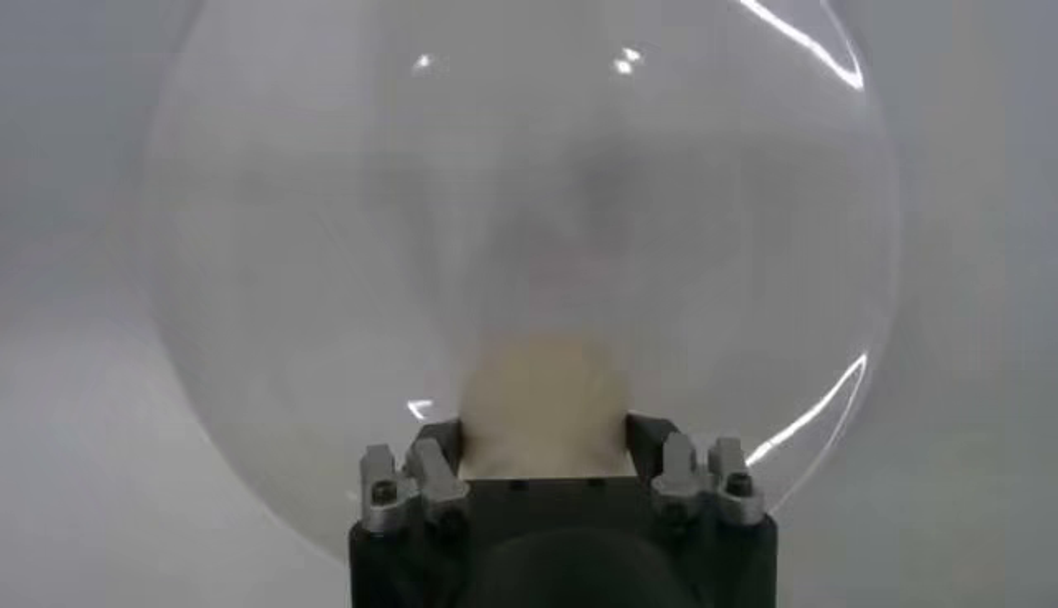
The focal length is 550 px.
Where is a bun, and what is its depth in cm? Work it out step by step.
Position in the image: (543, 405)
Edge pixels: (462, 406), (627, 406)
Size in the image = 627 - 462 = 165 px
Physical size ≈ 7.0 cm
Distance = focal length × physical size / size in the image = 550 × 7.0 / 165 = 23.3 cm
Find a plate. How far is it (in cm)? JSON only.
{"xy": [827, 66], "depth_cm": 25.4}
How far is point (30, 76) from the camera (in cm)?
24.5
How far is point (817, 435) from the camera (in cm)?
26.1
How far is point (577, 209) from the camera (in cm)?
25.6
